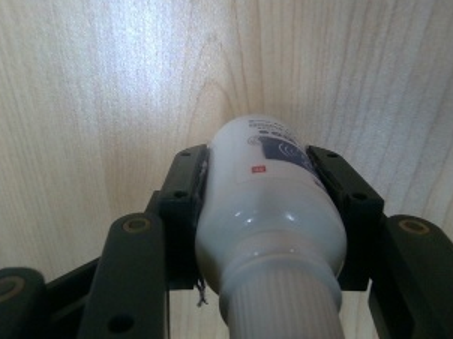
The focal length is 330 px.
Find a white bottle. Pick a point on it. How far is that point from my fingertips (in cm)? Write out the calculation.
Where the fingertips would meet: pixel (248, 177), depth: about 11.2 cm
White bottle: pixel (270, 243), depth: about 6.2 cm
Forward = object depth - fingertip depth = 6.2 - 11.2 = -5.0 cm
Right of the fingertips: about 0.0 cm
Down from the fingertips: about 1.0 cm
Straight-line distance = sqrt(forward^2 + right^2 + down^2) = sqrt((-5.0)^2 + 0.0^2 + 1.0^2) = 5.1 cm
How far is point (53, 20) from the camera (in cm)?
11.3
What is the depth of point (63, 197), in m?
0.146
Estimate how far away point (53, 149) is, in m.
0.136
